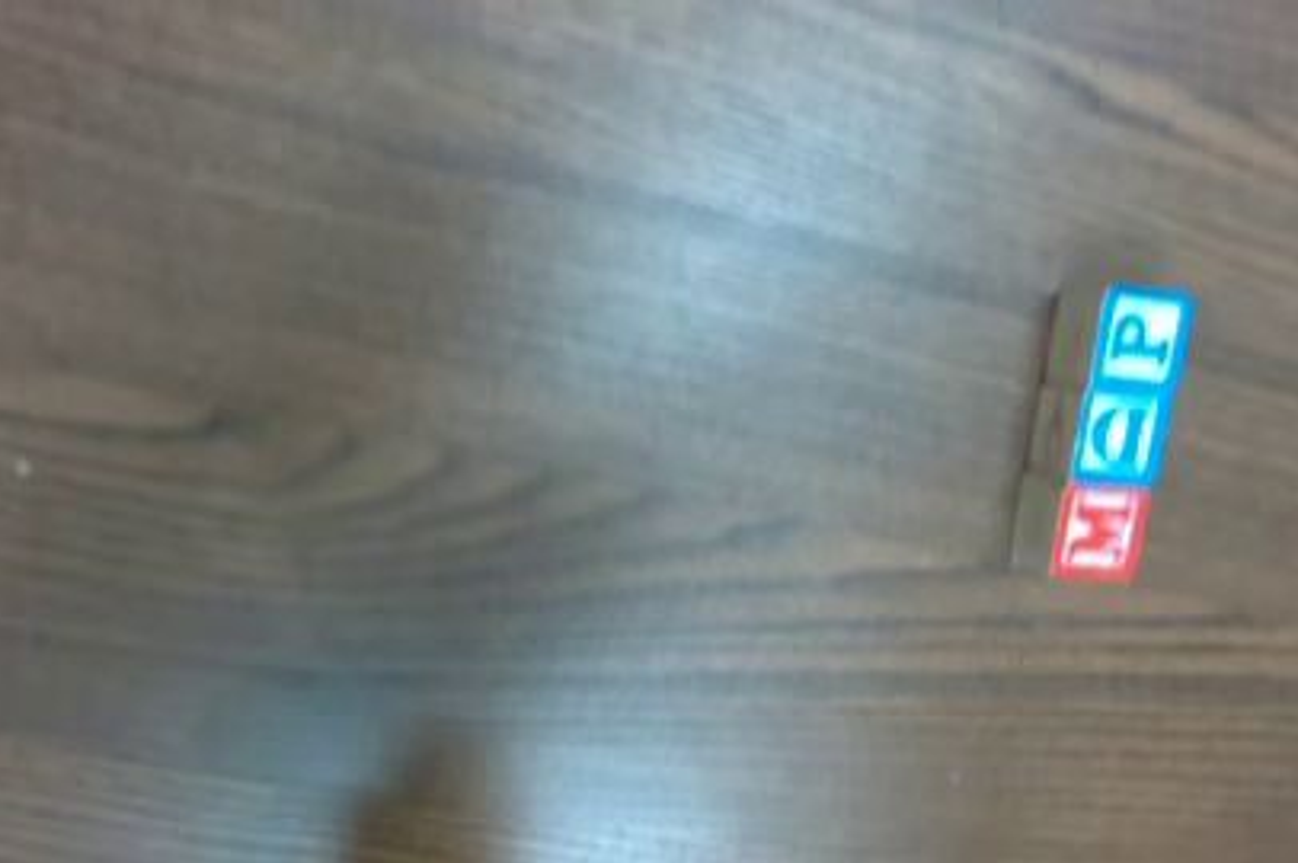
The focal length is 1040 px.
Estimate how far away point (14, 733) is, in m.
0.33
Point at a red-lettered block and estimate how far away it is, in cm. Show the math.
Location: (1098, 532)
Endpoints: (1096, 580), (1105, 488)
Span in the image = √((1105 − 1096)² + (580 − 488)²) = 92 px
Real span ≈ 3.0 cm
Distance = focal length × real span / span in the image = 1040 × 3.0 / 92 = 33.9 cm
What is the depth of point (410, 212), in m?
0.31
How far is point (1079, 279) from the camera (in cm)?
34.2
